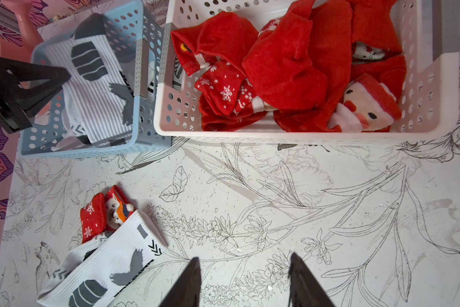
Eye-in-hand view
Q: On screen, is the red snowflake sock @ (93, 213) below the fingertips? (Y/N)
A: N.
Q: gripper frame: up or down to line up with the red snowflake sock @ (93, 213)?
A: Down.
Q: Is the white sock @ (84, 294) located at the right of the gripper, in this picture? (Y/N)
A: N.
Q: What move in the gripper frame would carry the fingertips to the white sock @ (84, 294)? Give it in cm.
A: 26.4 centimetres to the left, 24.4 centimetres down, 12.9 centimetres forward.
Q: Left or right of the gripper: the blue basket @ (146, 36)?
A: Left.
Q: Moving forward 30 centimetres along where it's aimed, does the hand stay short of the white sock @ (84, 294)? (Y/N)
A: N.
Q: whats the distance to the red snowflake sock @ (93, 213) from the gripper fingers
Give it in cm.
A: 38.6 centimetres.
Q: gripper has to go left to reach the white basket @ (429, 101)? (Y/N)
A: N.
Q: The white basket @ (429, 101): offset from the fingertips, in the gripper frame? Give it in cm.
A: 15.3 centimetres to the right, 5.3 centimetres up, 10.5 centimetres forward.
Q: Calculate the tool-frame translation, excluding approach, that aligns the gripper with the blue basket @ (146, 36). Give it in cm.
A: 14.4 centimetres to the left, 10.7 centimetres up.
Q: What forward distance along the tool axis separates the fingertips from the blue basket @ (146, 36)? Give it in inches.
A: 10.3 inches.
